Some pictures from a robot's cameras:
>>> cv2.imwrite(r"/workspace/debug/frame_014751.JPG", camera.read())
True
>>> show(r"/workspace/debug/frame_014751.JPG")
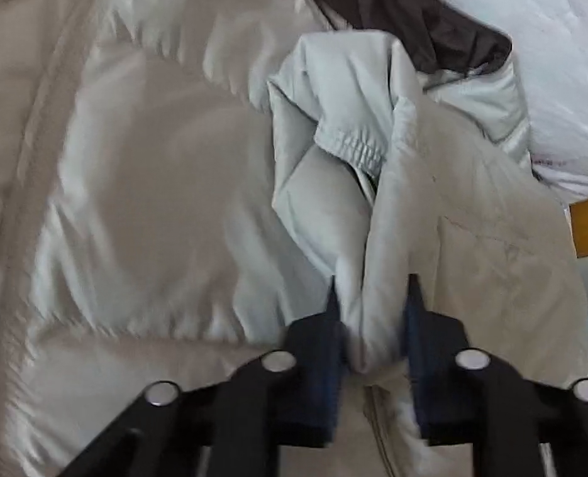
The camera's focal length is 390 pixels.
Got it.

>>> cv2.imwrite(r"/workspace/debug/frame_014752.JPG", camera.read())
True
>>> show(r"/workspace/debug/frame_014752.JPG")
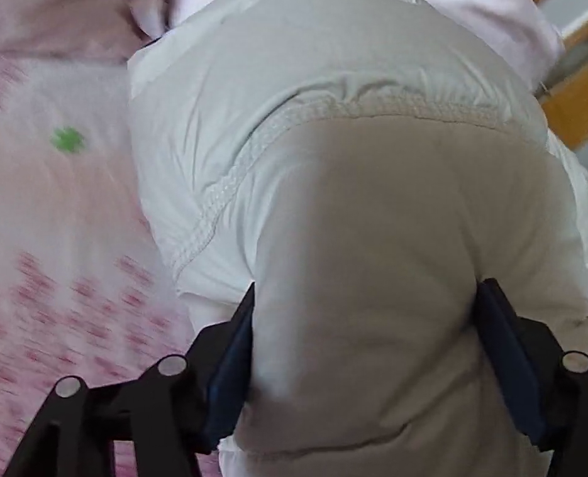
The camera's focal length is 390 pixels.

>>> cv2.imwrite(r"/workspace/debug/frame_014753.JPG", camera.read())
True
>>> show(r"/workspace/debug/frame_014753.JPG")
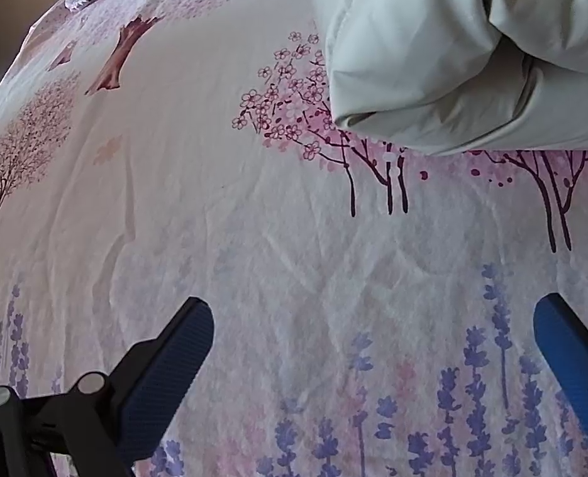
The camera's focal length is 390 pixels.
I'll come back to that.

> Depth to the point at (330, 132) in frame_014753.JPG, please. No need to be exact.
188 mm
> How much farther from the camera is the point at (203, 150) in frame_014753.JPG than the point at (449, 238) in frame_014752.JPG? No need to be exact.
103 mm
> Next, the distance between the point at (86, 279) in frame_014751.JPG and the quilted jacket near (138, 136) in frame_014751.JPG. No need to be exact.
47 mm
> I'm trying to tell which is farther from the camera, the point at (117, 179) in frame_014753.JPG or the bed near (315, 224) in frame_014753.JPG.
the point at (117, 179) in frame_014753.JPG
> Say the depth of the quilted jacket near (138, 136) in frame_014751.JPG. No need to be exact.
111 mm
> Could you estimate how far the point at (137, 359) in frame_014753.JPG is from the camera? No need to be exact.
85 mm
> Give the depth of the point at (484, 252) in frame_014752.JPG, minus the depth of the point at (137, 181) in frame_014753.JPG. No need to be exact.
-102 mm
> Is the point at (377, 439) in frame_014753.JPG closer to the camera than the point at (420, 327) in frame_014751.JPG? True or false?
false
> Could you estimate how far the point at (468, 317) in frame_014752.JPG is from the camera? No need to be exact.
100 mm
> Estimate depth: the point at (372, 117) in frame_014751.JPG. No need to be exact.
135 mm
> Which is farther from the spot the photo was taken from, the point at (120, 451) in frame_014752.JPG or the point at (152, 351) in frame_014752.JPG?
the point at (152, 351) in frame_014752.JPG
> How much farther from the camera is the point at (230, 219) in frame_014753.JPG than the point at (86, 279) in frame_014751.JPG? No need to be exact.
86 mm
